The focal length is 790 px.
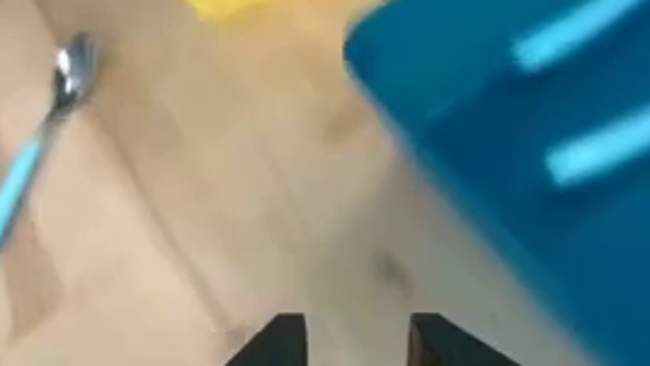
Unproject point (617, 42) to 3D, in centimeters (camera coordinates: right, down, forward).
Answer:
(12.2, -5.9, 33.6)

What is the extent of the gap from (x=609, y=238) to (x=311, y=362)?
12.2cm

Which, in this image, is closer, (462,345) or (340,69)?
(462,345)

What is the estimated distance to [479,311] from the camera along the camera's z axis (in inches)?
11.65

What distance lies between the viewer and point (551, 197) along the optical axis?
0.31 meters

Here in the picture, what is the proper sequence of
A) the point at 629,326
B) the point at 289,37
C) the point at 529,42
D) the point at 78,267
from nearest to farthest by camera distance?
the point at 629,326 → the point at 529,42 → the point at 78,267 → the point at 289,37

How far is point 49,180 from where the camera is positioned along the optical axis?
1.331ft

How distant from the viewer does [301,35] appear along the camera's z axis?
1.310 ft

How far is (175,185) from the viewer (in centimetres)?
37.6

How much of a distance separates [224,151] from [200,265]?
6.0 cm

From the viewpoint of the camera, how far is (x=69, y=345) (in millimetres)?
349

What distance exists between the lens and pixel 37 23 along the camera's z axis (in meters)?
0.48

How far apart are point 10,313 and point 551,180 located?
9.97 inches

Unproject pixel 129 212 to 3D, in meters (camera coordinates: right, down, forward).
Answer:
(-0.094, 0.014, 0.377)

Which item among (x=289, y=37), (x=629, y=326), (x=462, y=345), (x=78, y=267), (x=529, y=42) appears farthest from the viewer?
(x=289, y=37)

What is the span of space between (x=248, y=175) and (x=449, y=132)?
9.3cm

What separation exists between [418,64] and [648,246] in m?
0.11

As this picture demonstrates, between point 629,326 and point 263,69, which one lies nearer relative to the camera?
point 629,326

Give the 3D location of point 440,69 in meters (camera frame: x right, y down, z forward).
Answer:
(0.047, -0.047, 0.331)

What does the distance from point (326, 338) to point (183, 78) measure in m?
0.17

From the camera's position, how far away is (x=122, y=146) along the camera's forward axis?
400 mm

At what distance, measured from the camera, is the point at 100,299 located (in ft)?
1.17
